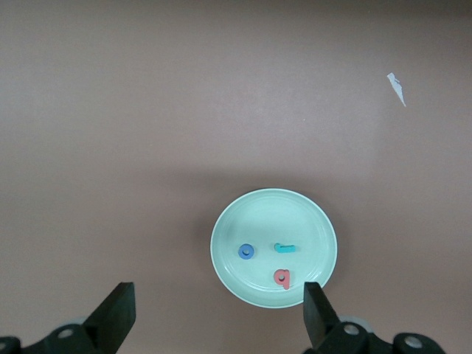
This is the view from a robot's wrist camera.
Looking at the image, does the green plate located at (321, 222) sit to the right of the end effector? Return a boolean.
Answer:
True
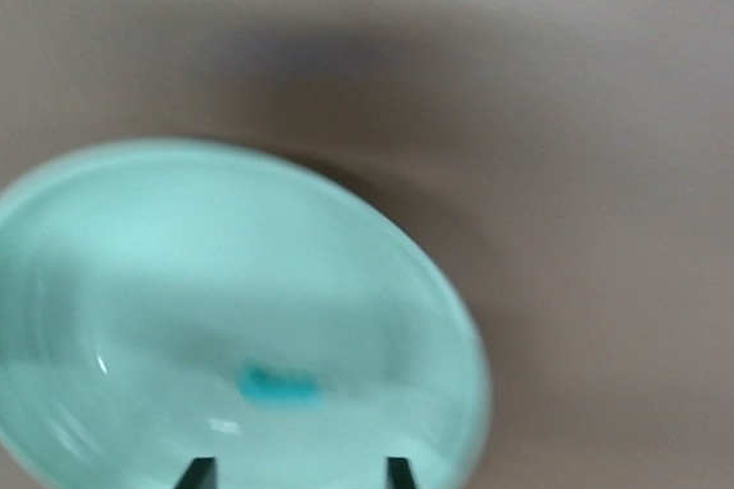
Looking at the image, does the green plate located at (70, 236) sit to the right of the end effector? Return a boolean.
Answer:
False
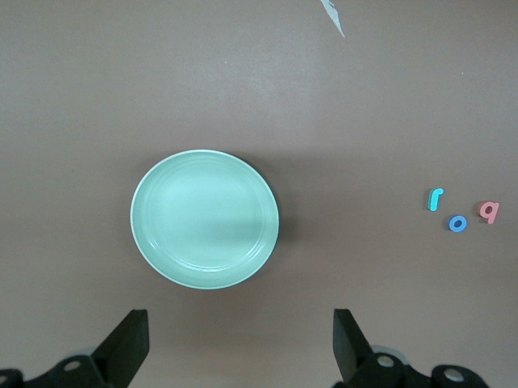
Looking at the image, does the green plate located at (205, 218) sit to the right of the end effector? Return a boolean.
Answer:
False
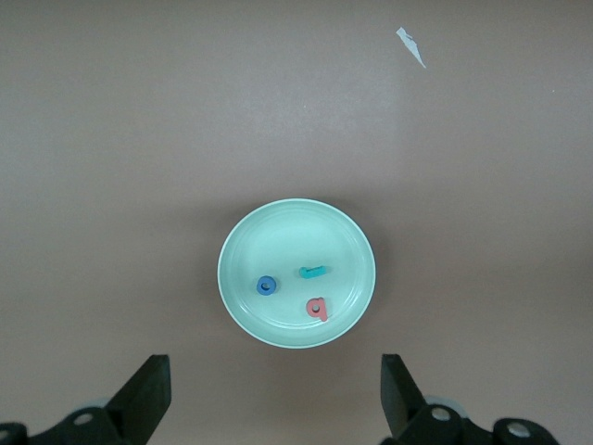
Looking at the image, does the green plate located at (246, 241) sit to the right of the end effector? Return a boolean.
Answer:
False
